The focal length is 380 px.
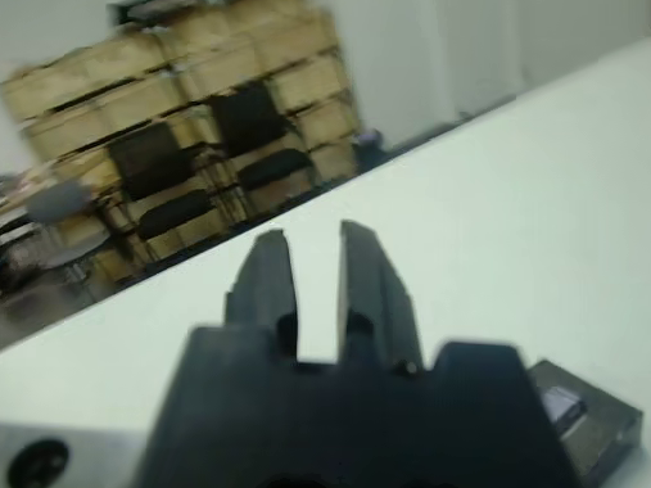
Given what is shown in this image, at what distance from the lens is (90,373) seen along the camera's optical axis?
430 mm

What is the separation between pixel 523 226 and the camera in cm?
39.2

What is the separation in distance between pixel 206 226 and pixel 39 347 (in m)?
2.359

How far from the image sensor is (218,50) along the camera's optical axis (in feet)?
9.645

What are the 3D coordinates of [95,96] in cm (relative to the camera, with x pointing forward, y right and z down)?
(286.2, -168.5, -107.7)

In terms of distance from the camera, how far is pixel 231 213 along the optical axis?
2.880 m

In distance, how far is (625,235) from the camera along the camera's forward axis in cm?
32.8

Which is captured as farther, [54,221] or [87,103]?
[87,103]

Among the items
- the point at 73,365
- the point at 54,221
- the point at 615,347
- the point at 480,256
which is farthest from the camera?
the point at 54,221

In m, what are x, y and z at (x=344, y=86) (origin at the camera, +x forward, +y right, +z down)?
(3.128, 0.157, -1.267)

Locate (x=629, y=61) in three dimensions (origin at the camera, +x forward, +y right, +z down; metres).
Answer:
(0.731, 0.590, -0.356)

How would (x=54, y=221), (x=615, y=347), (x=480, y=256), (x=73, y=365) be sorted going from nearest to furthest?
(x=615, y=347) < (x=480, y=256) < (x=73, y=365) < (x=54, y=221)

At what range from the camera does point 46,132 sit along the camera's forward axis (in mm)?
2822

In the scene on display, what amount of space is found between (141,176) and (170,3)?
4.364 ft

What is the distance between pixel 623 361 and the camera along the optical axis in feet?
0.756

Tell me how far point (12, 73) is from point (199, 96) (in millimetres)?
1323

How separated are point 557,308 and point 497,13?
11.167 feet

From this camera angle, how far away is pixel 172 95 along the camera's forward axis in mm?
2953

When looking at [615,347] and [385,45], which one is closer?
[615,347]

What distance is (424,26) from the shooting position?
2932 mm

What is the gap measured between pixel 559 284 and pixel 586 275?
22mm

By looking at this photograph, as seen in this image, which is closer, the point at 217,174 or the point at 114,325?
the point at 114,325

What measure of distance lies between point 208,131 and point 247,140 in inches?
16.47
